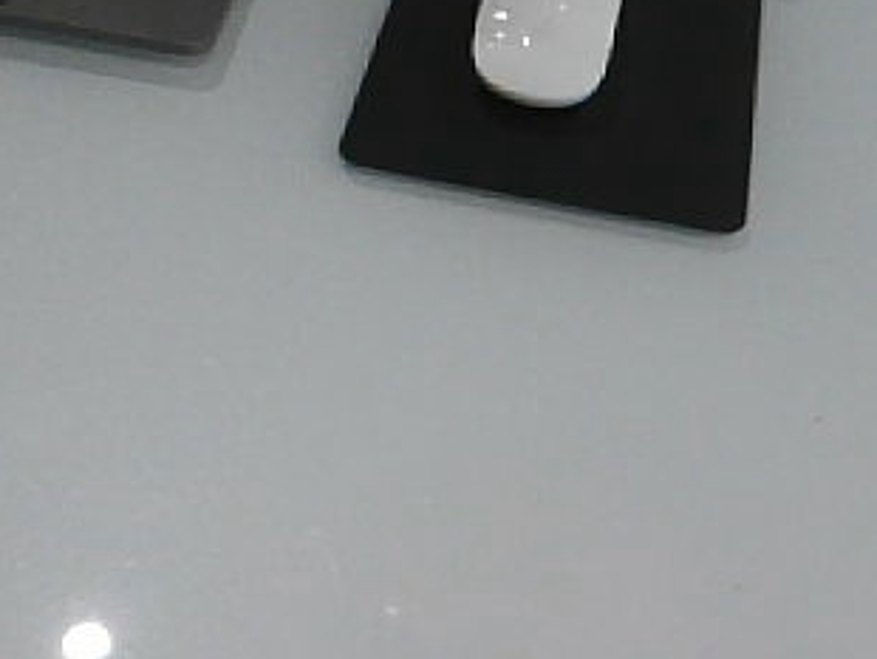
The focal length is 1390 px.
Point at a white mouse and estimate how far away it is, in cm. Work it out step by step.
Location: (553, 26)
Endpoints: (475, 17), (612, 40)
Size in pixels = √((612 - 475)² + (40 - 17)²) = 139 px
True size ≈ 5.8 cm
Distance = focal length · true size / size in pixels = 1390 · 5.8 / 139 = 58.0 cm
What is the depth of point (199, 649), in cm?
41.2
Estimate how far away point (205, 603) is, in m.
0.42
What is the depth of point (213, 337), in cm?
48.8
